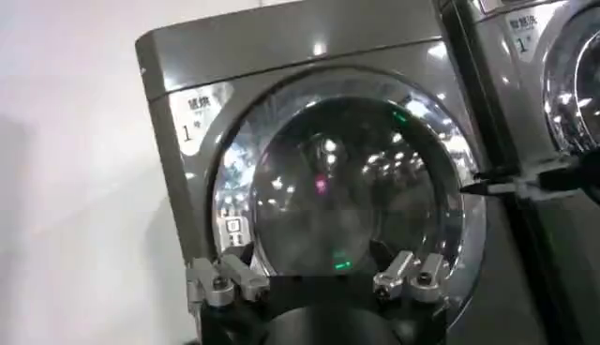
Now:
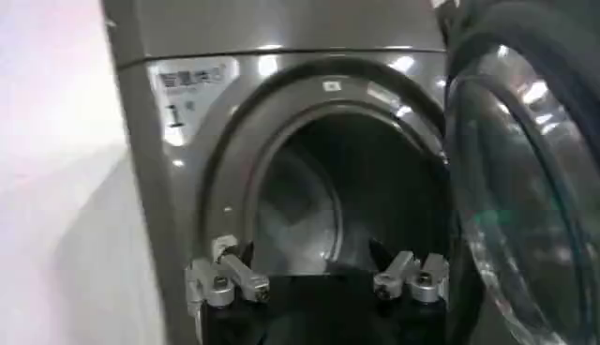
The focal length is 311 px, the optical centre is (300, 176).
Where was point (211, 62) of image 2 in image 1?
[212, 88]
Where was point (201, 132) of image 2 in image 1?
[204, 144]
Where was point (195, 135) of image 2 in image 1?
[200, 146]
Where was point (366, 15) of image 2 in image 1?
[350, 20]
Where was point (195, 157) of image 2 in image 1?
[201, 164]
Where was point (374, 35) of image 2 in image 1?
[358, 37]
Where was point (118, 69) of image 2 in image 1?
[149, 104]
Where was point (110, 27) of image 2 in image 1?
[142, 72]
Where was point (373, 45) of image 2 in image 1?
[357, 47]
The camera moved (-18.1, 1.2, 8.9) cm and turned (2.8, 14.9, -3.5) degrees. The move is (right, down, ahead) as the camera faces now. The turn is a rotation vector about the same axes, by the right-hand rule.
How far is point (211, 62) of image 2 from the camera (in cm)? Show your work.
In image 1: (212, 88)
Lens distortion: small
With the camera's turn undone = (212, 88) rotated by (-2.8, -14.9, 3.5) degrees = (123, 87)
Disparity in x = 123 - 211 = -88 px
Pixels from centre = 123 - 300 = -177 px
Depth = (focal length · move right - pixels from centre · move ahead) / disparity = (311 · (-18.1) - (-177) · 8.9) / (-88) = (-5629.1 - (-1575.3)) / (-88) = -4053.8 / (-88) = 46.1 cm
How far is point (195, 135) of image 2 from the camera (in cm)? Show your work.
In image 1: (200, 146)
Lens distortion: small
With the camera's turn undone = (200, 146) rotated by (-2.8, -14.9, 3.5) degrees = (103, 149)
Disparity in x = 103 - 195 = -92 px
Pixels from centre = 103 - 300 = -197 px
Depth = (focal length · move right - pixels from centre · move ahead) / disparity = (311 · (-18.1) - (-197) · 8.9) / (-92) = (-5629.1 - (-1753.3)) / (-92) = -3875.8 / (-92) = 42.1 cm
